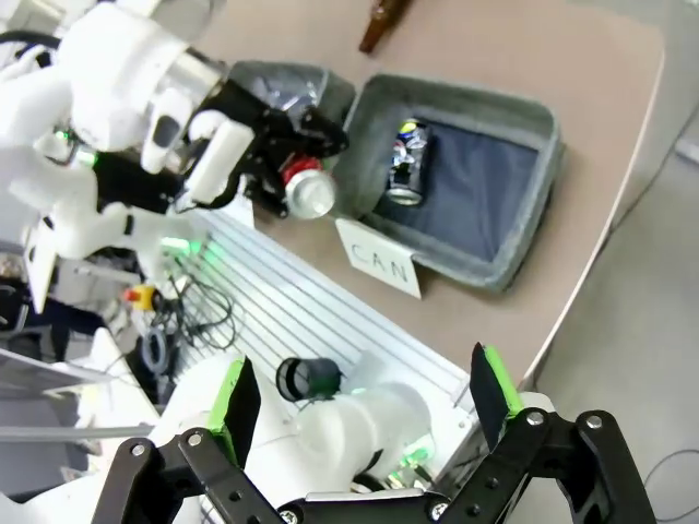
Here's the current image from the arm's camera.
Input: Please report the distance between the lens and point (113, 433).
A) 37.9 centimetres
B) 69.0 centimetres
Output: B
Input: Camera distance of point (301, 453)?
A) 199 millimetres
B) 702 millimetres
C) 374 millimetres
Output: C
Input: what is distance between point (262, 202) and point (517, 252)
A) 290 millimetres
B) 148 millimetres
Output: A
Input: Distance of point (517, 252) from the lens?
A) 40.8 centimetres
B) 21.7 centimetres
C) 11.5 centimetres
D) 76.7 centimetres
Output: A
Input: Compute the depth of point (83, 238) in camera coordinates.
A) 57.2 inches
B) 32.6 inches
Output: B
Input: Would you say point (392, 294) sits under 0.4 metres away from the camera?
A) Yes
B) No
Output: B
